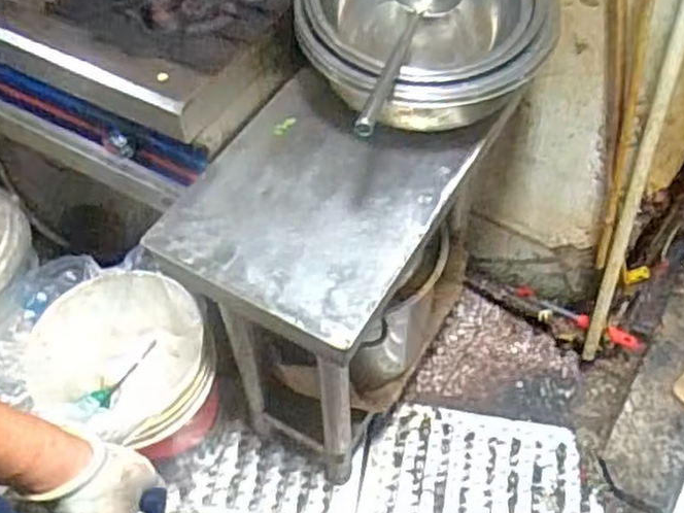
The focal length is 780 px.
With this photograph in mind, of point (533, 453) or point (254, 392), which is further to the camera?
point (533, 453)

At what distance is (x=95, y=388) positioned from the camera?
1400mm

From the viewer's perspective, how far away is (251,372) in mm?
1323

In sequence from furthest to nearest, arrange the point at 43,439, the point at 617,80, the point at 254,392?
the point at 254,392, the point at 617,80, the point at 43,439

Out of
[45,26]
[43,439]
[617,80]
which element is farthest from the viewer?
[617,80]

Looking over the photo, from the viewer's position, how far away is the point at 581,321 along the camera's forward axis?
5.267 feet

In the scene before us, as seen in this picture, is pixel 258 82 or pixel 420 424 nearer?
pixel 258 82

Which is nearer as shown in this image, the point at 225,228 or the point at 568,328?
the point at 225,228

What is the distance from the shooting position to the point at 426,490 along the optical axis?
148.1 centimetres

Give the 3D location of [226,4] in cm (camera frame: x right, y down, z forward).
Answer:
(-17.0, -37.0, 114.1)

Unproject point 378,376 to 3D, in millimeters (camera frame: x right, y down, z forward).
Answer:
(66, 214, 1388)

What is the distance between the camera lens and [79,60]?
1.048 meters

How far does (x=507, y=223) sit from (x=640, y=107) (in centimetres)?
40.6

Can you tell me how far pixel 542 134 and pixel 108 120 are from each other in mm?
758

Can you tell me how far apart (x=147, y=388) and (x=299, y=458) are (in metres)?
0.314

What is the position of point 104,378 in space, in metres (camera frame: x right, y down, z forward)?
(-0.424, 0.219, 1.412)

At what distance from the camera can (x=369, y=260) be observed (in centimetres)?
97.7

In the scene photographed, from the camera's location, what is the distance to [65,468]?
596 millimetres

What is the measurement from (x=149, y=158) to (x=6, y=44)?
0.252 meters

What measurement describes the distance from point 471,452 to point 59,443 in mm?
1063

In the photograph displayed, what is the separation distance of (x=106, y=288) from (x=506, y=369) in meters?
0.824

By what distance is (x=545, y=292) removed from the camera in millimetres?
1641

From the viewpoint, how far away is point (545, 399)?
159.3 centimetres
